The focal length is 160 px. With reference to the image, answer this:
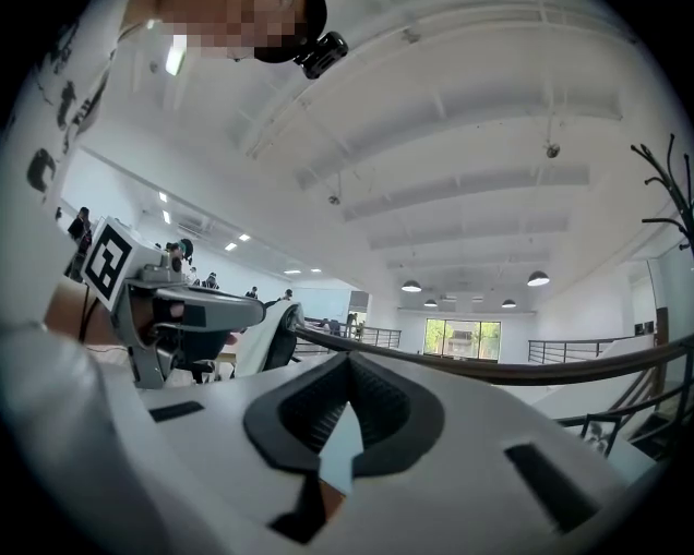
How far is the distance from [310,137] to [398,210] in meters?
2.350

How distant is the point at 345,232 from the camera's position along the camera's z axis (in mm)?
4311

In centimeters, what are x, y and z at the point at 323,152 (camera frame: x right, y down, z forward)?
(-40.8, -214.5, 238.1)

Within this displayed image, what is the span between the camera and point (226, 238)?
5018 mm

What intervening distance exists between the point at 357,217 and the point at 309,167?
5.422ft

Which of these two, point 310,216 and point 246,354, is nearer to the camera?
point 246,354

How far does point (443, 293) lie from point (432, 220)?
129.80 inches

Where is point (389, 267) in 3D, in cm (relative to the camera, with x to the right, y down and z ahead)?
(149.4, -34.7, 573.2)

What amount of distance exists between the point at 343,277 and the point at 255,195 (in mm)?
2880

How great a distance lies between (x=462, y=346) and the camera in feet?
16.539

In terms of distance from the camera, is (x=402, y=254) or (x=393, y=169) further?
(x=402, y=254)

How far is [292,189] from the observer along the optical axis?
10.229 feet

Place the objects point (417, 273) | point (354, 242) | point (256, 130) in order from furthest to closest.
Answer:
1. point (417, 273)
2. point (354, 242)
3. point (256, 130)

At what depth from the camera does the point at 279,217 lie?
117.71 inches

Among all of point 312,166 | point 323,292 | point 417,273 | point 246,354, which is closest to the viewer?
point 246,354

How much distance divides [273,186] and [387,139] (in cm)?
223.0

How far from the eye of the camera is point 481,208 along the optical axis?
2.692m

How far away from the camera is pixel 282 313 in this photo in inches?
32.61

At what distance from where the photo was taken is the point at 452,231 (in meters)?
3.581

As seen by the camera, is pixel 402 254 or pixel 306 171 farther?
pixel 402 254

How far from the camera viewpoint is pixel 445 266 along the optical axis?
4583mm

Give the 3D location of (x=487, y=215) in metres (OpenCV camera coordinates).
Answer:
(3.038, -1.325, 2.775)

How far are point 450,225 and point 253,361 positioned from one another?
4.342 m
